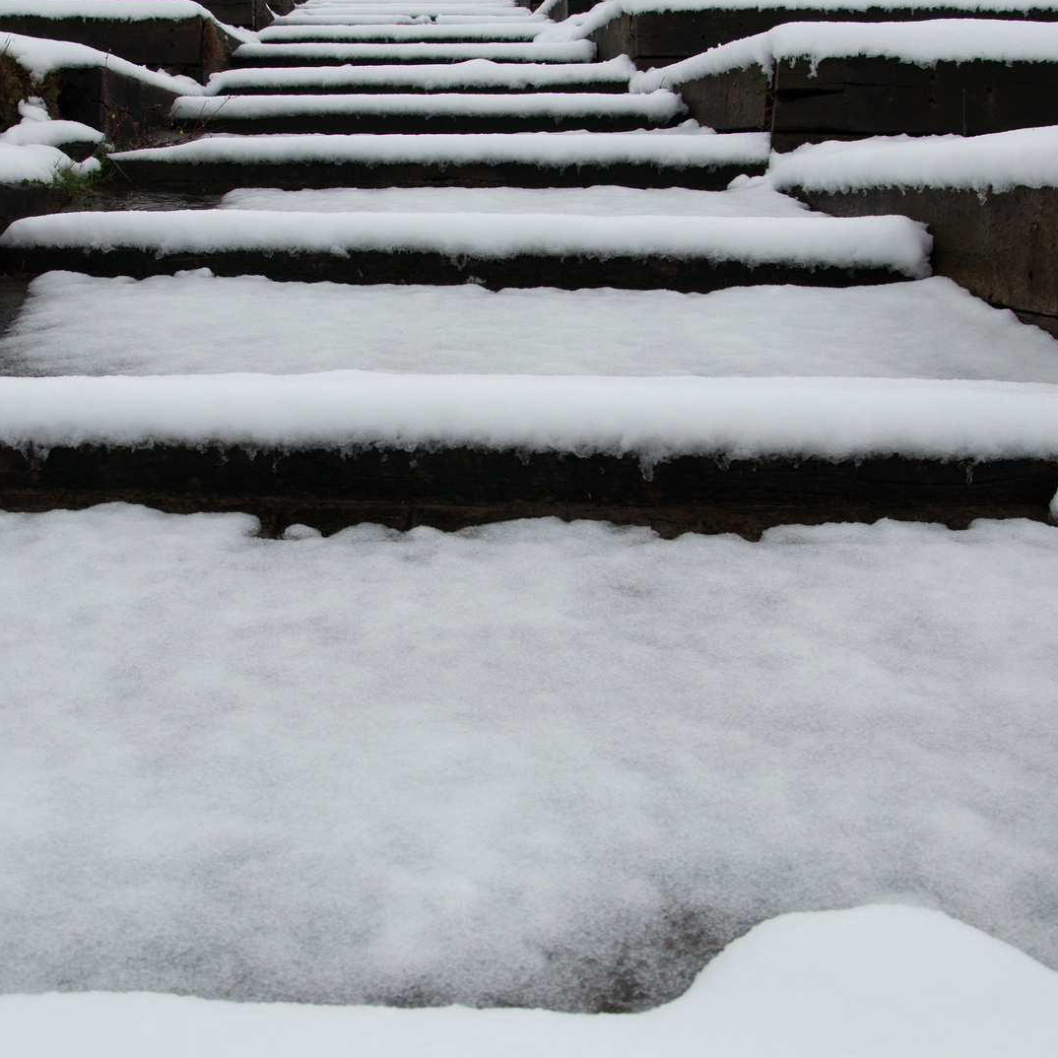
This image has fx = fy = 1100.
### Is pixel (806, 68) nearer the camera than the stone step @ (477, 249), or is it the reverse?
the stone step @ (477, 249)

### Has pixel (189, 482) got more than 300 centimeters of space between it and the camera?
nope

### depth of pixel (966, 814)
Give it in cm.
107 centimeters

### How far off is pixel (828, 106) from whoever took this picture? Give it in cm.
282 centimeters

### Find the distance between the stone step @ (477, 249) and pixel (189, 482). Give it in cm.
99 centimeters

